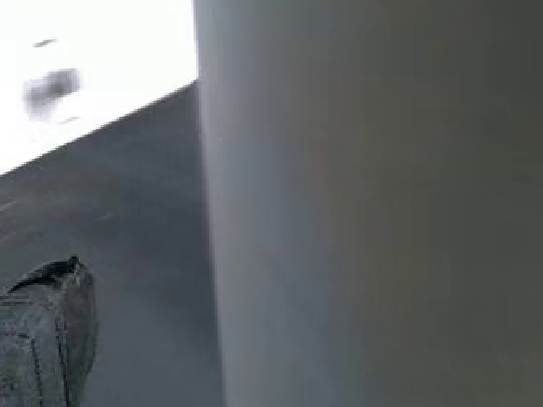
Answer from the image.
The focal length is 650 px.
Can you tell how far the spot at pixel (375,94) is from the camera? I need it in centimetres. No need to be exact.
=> Somewhere near 6 centimetres.
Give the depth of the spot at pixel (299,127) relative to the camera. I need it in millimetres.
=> Roughly 61 millimetres.
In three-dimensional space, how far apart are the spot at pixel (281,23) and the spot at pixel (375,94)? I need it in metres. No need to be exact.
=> 0.01 metres or so.
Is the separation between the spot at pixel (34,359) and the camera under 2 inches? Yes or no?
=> No
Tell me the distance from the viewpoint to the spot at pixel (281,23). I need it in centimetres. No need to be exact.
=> Somewhere near 6 centimetres.
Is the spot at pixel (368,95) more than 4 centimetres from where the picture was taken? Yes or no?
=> Yes
